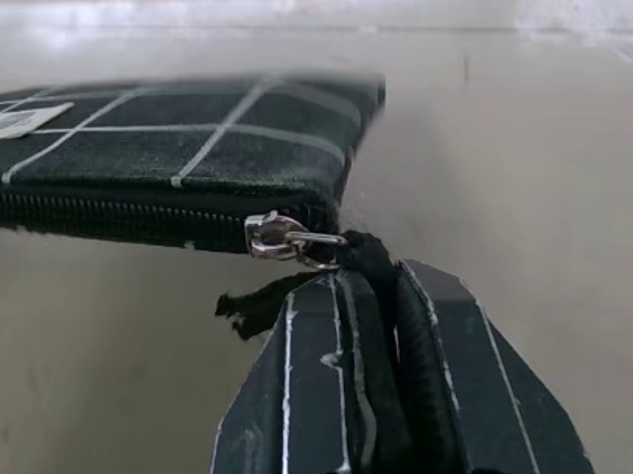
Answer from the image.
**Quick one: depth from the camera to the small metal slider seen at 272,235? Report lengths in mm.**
Around 91mm.

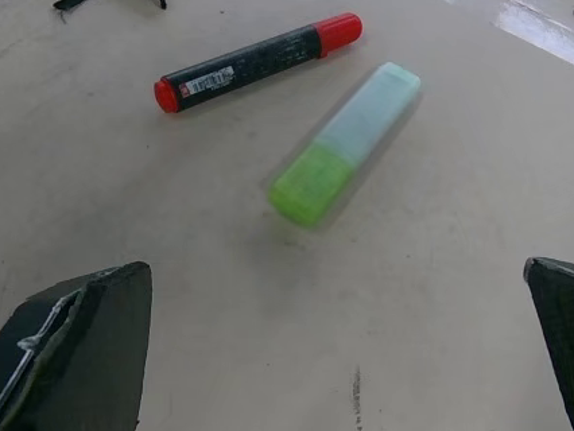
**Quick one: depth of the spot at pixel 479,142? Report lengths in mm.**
Around 252mm.

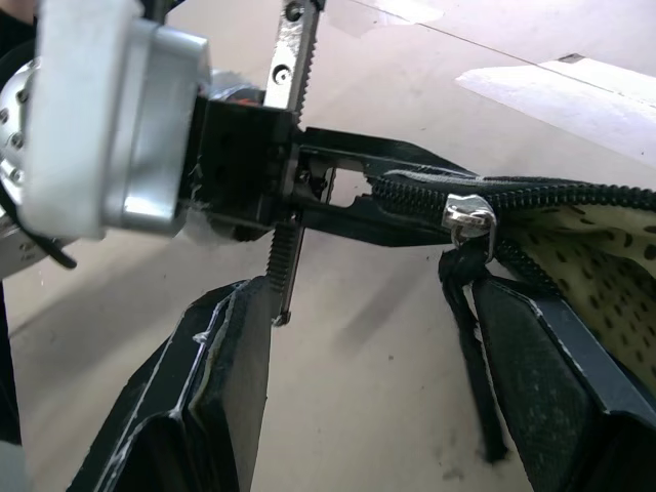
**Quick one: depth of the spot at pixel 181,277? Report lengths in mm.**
Around 247mm.

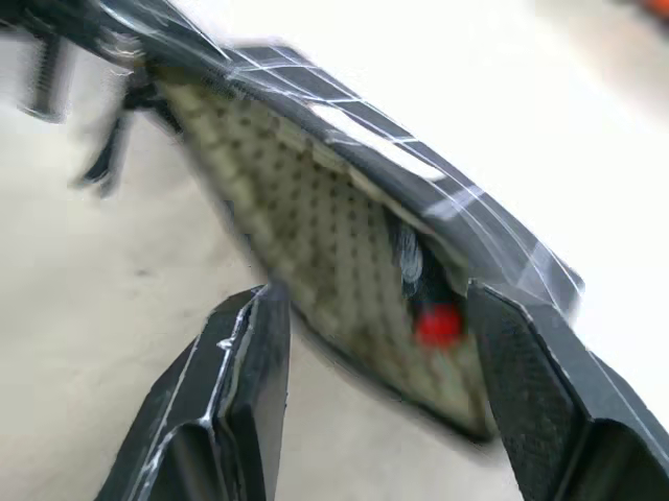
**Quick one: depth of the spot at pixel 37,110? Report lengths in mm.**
Around 181mm.

